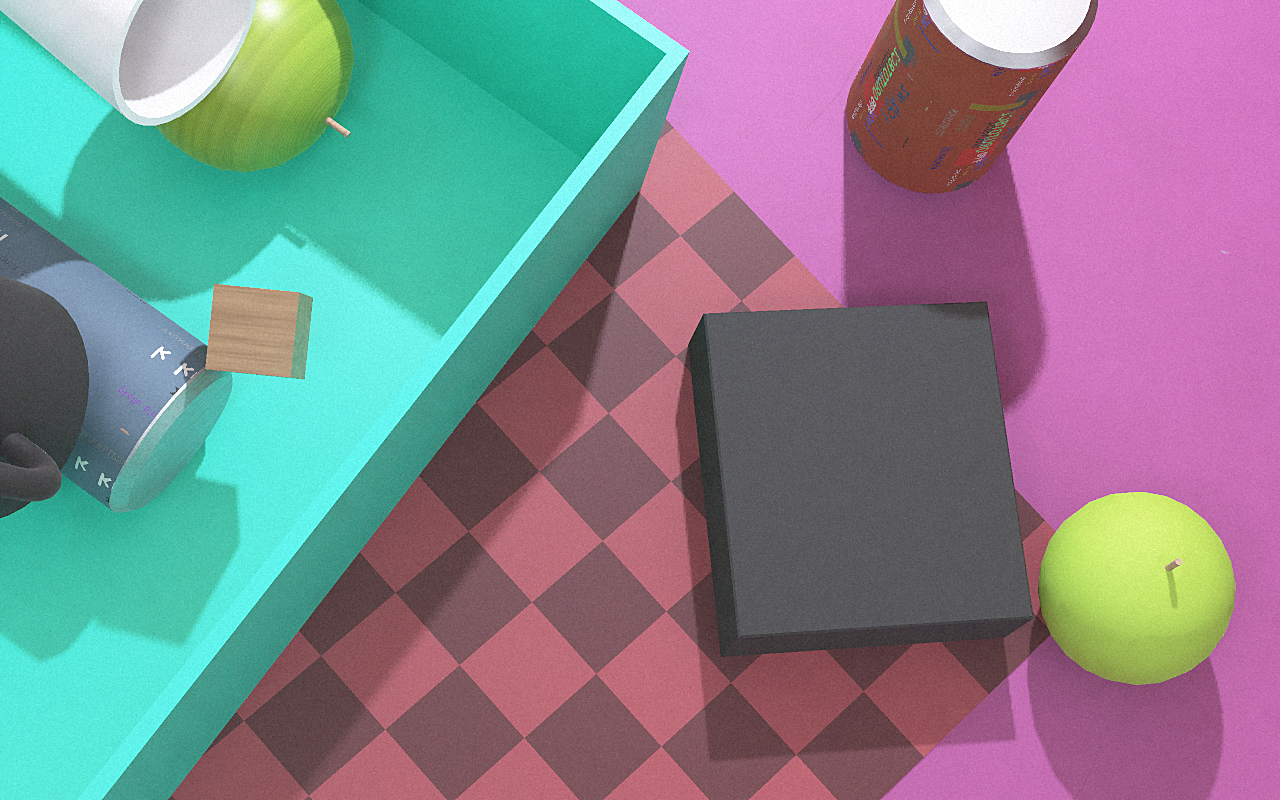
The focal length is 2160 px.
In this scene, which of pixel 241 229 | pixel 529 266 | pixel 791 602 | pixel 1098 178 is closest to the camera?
pixel 529 266

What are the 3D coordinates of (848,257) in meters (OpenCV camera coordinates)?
(0.083, -0.057, 0.858)

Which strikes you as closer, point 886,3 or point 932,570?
point 932,570

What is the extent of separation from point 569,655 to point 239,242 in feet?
0.66

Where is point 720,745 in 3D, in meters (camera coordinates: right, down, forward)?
(0.030, 0.127, 0.792)

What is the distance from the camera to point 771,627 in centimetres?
76.9

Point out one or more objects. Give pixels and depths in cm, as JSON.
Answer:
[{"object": "cube", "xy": [259, 331], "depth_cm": 72.6}, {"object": "box", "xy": [856, 478], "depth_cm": 79.0}]

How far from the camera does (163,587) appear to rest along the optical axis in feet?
2.55

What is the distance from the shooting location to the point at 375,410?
80.9cm

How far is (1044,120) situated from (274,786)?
1.337 feet

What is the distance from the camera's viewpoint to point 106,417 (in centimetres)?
73.0

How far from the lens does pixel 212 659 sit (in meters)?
0.66

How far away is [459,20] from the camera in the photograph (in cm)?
81.6

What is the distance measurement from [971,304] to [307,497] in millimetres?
259

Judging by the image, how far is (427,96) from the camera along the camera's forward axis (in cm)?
85.0

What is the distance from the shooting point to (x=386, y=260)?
2.714 feet

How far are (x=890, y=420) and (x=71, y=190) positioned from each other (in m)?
0.32

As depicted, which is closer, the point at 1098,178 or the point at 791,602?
the point at 791,602
